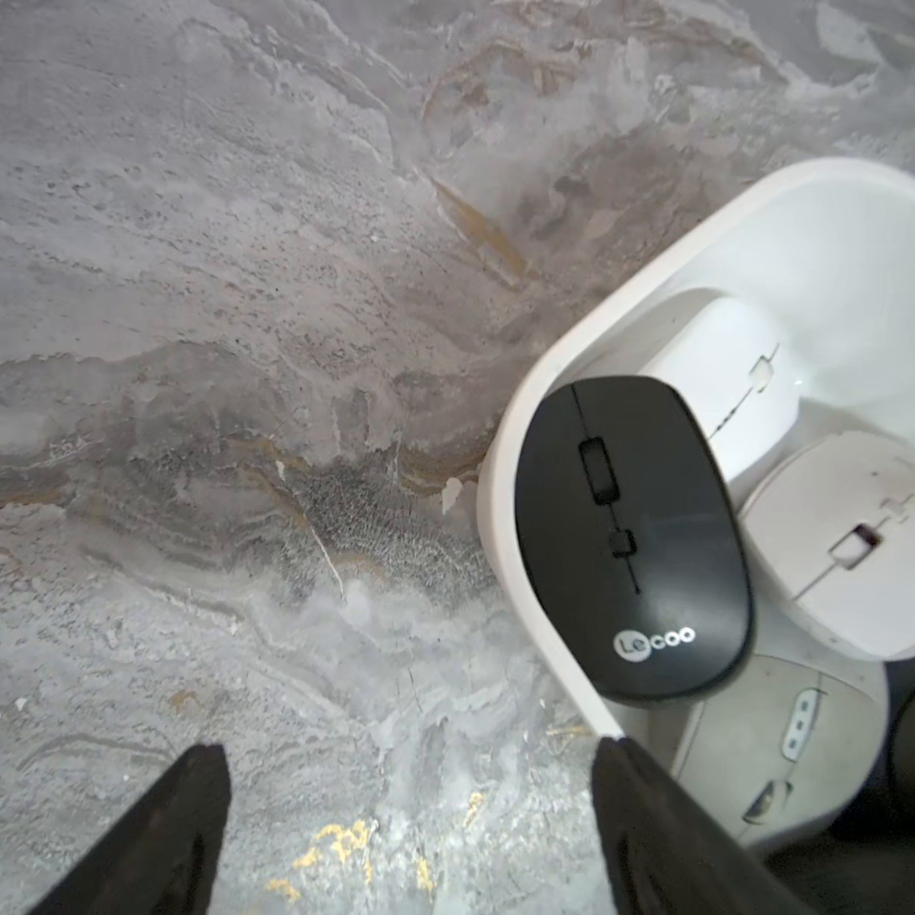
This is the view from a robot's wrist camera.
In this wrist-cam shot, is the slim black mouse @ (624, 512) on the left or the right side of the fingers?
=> right
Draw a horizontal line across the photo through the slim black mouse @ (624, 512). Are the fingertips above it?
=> no
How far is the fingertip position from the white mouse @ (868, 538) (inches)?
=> 5.7 inches
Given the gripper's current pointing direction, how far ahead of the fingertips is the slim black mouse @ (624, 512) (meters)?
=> 0.053 meters
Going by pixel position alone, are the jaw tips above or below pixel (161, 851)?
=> above
